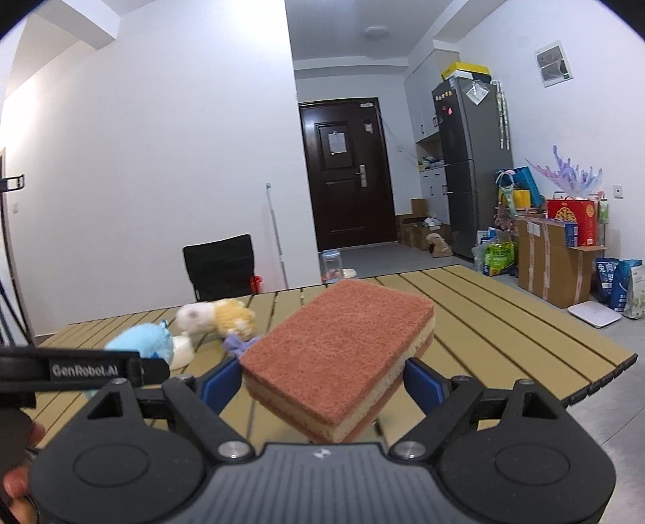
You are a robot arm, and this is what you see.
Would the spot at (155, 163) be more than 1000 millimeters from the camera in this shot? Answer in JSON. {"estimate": true}
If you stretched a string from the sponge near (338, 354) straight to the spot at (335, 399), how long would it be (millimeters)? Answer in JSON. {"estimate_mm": 23}
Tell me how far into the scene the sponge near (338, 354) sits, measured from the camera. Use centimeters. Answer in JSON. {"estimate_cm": 12.6}
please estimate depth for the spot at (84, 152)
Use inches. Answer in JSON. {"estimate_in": 60.2}
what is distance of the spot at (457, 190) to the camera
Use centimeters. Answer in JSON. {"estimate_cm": 264.3}
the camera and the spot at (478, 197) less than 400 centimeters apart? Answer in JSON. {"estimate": true}
